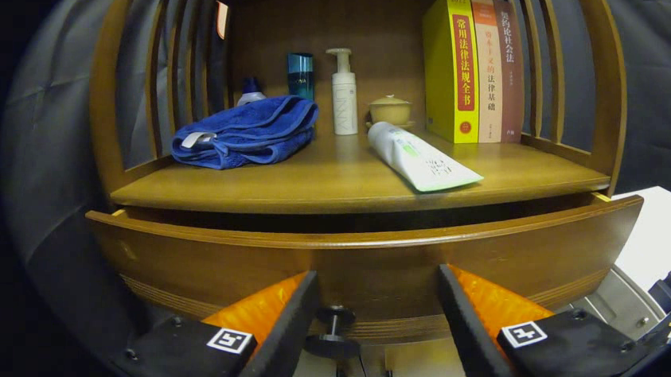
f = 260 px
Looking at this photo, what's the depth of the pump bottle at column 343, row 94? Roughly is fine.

48 centimetres or so.

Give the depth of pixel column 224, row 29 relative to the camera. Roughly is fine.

46 centimetres or so.

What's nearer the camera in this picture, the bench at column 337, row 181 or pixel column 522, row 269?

The closer one is pixel column 522, row 269.

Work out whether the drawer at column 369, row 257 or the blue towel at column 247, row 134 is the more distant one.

That's the blue towel.

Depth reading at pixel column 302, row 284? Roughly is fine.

It's 13 centimetres away.

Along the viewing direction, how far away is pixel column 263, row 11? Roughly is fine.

The depth is 45 centimetres.

